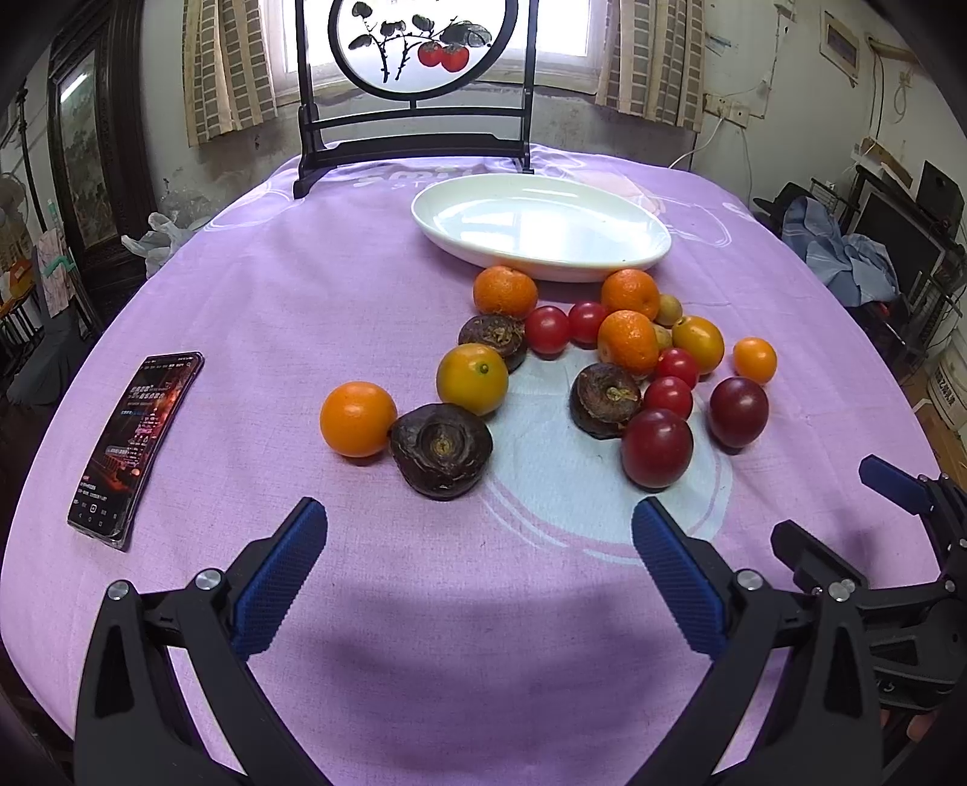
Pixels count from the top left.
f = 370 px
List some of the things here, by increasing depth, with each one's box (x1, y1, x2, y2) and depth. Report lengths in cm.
- dark dried mushroom: [390, 404, 493, 500], 16.3 cm
- red cherry tomato: [642, 376, 693, 420], 18.2 cm
- dark dried mushroom: [569, 363, 642, 439], 18.9 cm
- red cherry tomato: [655, 348, 699, 389], 20.1 cm
- dark dried mushroom: [458, 314, 527, 372], 21.6 cm
- red cherry tomato: [524, 306, 571, 356], 22.4 cm
- red cherry tomato: [568, 302, 607, 348], 23.0 cm
- white oval plate: [411, 174, 671, 282], 34.9 cm

